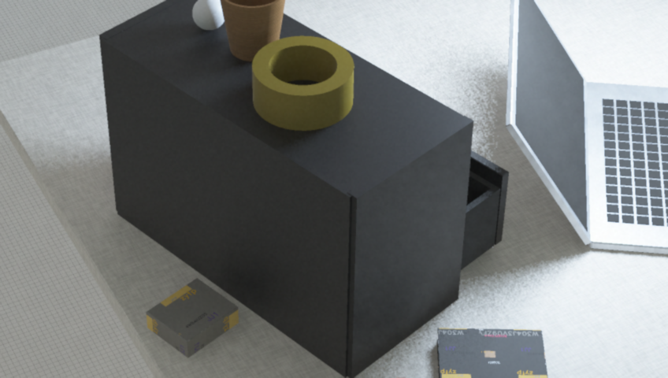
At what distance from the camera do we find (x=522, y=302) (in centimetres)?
197.2

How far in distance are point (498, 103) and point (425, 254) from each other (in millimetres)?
478

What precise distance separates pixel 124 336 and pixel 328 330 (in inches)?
39.21

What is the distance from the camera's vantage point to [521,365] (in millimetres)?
1864

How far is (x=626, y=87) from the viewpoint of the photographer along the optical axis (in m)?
2.292

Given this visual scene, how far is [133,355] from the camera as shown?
2.742 meters

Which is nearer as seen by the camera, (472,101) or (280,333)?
(280,333)

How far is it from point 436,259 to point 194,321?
0.293 m

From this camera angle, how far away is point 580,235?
203.4 cm

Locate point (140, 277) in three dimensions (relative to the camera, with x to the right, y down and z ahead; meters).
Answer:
(-0.239, 0.109, 1.996)

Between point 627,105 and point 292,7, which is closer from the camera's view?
point 627,105

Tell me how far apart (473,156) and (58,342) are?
1.053 metres

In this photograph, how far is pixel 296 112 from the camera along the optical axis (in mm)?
1764

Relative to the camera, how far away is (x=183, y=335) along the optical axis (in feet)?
6.172

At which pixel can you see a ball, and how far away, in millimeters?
(208, 14), 1898 millimeters

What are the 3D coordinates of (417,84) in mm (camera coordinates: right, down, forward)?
(120, -149, 2310)

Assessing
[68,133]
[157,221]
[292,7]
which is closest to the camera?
[157,221]

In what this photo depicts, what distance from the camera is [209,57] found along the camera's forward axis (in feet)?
6.181
